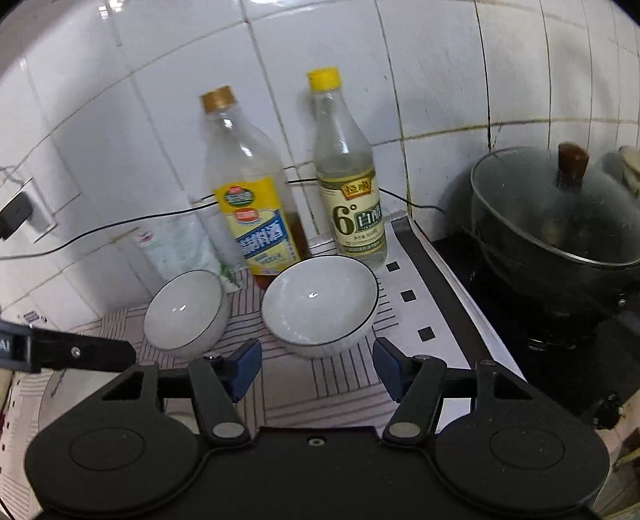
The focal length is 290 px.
<question>Estimate the real-world distance between the surface at column 369, row 305 and the surface at column 384, row 319. Roughly is fine.</question>
<answer>approx 0.04 m</answer>
<question>I wonder if the surface at column 384, row 319 is further away from the camera than the surface at column 374, row 420. True or false?</question>
<answer>True</answer>
<question>Need depth of the surface at column 369, row 305 from the camera. Roughly is fine.</question>
<answer>About 0.29 m.</answer>
<question>From this vantage point, how far off is the surface at column 409, row 139? Roughly is fine.</question>
<answer>Estimated at 0.36 m.</answer>
<question>What distance separates the surface at column 509, row 211 from the camera? Roughly is fine.</question>
<answer>Maybe 0.31 m.</answer>
<question>Using depth, how far is the surface at column 282, row 198 from the surface at column 409, row 139? Roughly is fine.</question>
<answer>The distance is about 0.20 m.</answer>
<question>How far does the camera sit from the surface at column 282, row 198? Roughly is fine.</question>
<answer>0.31 m, roughly.</answer>
<question>Compute the depth of the surface at column 311, row 382 in camera coordinates. Roughly is fine.</question>
<answer>0.29 m from the camera.</answer>
